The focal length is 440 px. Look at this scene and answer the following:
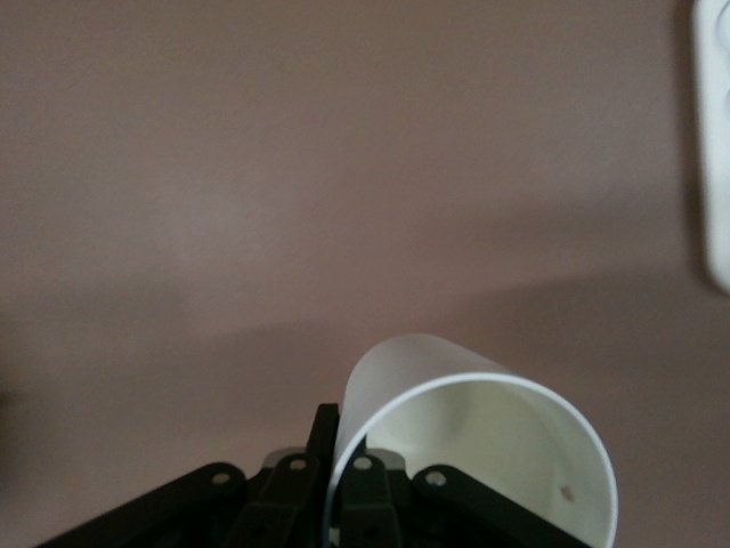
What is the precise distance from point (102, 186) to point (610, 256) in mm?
380

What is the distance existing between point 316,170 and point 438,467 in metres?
0.249

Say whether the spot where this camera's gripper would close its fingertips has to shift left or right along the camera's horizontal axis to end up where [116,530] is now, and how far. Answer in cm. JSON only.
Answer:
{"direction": "left", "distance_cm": 4.2}

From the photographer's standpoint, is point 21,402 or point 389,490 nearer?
point 389,490

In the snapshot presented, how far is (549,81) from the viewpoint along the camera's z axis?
0.986ft

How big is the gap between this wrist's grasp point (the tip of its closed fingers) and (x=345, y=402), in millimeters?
16

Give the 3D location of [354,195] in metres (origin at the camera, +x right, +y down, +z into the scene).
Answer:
(-0.010, -0.060, 0.321)

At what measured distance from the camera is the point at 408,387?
117 millimetres

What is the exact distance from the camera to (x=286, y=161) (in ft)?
1.053

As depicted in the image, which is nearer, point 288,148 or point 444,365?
point 444,365

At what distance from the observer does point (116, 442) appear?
0.362 metres

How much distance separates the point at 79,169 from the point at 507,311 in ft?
1.111

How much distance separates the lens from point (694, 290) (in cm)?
31.2

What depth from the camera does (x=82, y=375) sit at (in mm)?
357

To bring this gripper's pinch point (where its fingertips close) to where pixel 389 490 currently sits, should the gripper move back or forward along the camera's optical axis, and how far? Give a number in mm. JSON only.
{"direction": "back", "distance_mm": 58}

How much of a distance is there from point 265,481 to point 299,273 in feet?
0.733

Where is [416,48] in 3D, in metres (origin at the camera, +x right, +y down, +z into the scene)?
(0.033, -0.159, 0.304)

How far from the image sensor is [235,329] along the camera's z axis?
13.44 inches

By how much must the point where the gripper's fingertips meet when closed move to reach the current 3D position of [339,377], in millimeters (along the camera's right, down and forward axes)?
(-12, 13, 177)

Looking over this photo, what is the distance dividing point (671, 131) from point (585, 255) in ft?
0.325

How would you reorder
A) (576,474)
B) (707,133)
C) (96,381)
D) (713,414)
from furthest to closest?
(96,381)
(713,414)
(707,133)
(576,474)

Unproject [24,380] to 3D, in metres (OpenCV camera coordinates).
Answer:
(-0.284, 0.084, 0.361)

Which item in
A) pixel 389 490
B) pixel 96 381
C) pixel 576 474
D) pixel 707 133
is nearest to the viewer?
pixel 389 490

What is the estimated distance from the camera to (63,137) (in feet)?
1.085

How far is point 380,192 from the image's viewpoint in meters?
0.319

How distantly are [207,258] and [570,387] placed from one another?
0.290m

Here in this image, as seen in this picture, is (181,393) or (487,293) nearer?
(487,293)
